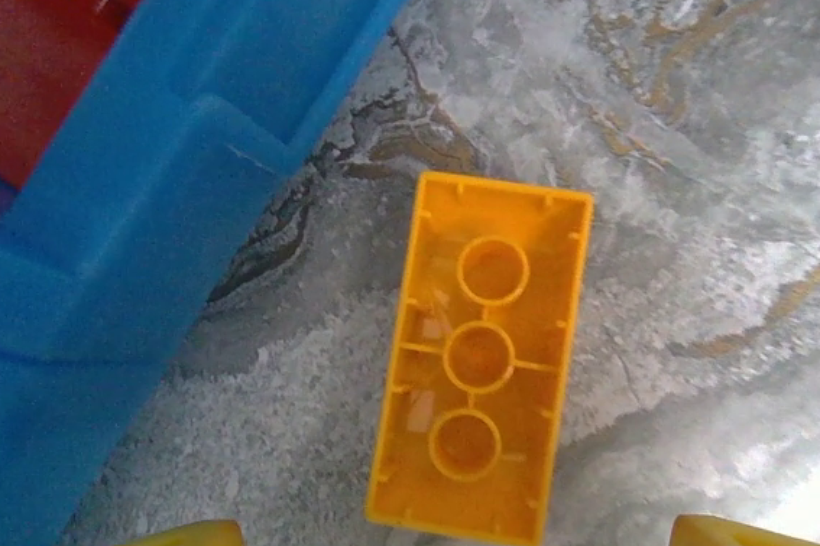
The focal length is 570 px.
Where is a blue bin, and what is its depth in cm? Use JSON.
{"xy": [217, 87], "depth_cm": 8.2}
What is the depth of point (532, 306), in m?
0.112
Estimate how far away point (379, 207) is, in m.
0.126
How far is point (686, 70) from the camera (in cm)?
12.3
